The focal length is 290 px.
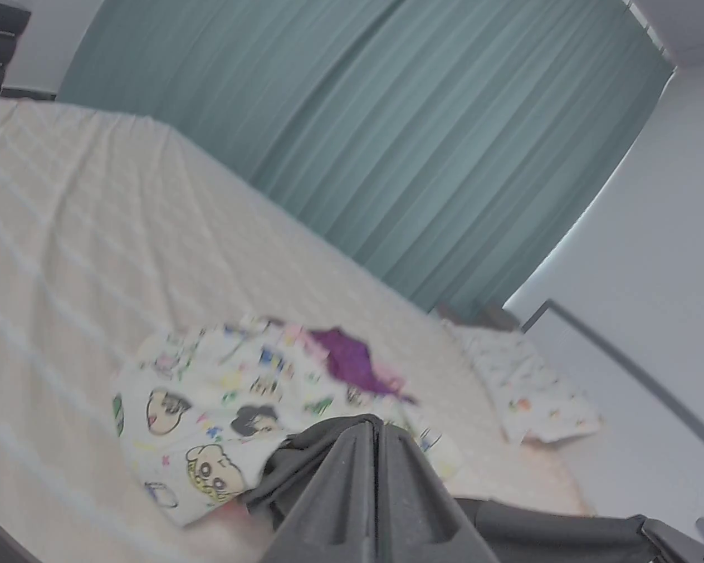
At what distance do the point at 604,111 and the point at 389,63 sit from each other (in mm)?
1344

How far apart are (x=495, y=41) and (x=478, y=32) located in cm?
10.3

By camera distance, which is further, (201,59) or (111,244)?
(201,59)

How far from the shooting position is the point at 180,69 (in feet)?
4.061

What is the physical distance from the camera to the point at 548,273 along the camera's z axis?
1459 millimetres

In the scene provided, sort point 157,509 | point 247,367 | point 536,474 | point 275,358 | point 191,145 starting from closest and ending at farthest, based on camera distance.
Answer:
1. point 157,509
2. point 247,367
3. point 275,358
4. point 536,474
5. point 191,145

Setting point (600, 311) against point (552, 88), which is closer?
point (600, 311)

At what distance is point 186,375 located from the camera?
0.244 meters

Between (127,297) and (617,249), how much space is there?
5.822 ft

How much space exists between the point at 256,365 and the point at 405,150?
54.42 inches

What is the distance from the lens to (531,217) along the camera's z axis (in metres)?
1.490

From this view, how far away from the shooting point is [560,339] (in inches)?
43.56

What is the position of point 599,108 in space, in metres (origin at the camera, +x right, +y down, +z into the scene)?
(1.471, -1.058, 1.211)

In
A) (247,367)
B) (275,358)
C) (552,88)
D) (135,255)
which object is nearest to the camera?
(247,367)

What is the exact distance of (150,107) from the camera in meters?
1.306

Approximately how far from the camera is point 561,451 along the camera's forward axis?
2.610ft

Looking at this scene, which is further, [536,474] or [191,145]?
[191,145]

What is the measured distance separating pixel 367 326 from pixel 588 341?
97.1cm

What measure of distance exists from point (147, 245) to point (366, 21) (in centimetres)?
149.7

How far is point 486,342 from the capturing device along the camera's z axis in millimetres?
1176

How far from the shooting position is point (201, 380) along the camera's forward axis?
246 millimetres

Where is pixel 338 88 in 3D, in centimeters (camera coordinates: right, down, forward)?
(-7.9, -97.0, 129.4)

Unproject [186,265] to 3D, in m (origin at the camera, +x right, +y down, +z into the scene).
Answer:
(-0.292, -0.028, 0.473)
